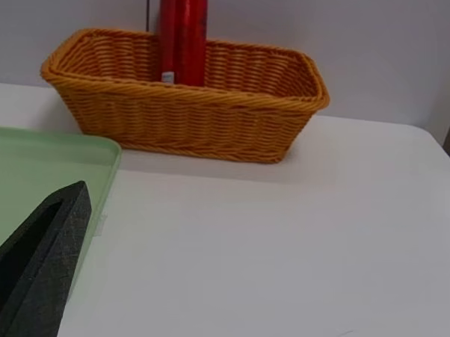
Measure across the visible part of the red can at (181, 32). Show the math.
True size ~ 5.5 cm
Opposite edges: (159, 32), (206, 34)
Size in the image = sqrt((206 - 159)**2 + (34 - 32)**2) = 47 px
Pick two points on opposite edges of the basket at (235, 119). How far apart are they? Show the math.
True size ~ 26.1 cm
Opposite edges: (46, 80), (316, 110)
Size in the image = sqrt((316 - 46)**2 + (110 - 80)**2) = 272 px
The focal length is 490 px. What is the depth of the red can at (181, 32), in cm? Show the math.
Depth = focal length * true size / size in the image = 490 * 5.5 / 47 = 57.3 cm
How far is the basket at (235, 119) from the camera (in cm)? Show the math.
Depth = focal length * true size / size in the image = 490 * 26.1 / 272 = 47.0 cm
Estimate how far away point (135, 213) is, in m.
0.438
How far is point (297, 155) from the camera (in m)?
0.572
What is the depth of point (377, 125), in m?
0.686
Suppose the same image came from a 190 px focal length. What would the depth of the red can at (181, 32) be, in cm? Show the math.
Depth = focal length * true size / size in the image = 190 * 5.5 / 47 = 22.2 cm
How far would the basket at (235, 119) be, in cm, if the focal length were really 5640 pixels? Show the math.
Depth = focal length * true size / size in the image = 5640 * 26.1 / 272 = 541.2 cm
